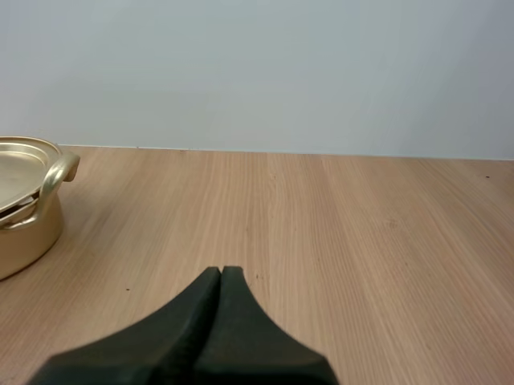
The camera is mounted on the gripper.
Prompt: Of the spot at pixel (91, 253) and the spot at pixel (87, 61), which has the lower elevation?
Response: spot at pixel (91, 253)

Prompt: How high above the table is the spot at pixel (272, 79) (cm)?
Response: 11.1

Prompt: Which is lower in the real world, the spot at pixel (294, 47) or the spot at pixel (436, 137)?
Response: spot at pixel (436, 137)

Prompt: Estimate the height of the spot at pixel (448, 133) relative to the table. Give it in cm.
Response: 4.2

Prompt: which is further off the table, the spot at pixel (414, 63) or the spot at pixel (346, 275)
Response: spot at pixel (414, 63)

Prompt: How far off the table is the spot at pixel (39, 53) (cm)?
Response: 13.5

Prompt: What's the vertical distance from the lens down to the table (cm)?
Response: 22.0

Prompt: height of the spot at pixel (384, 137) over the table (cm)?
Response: 3.2

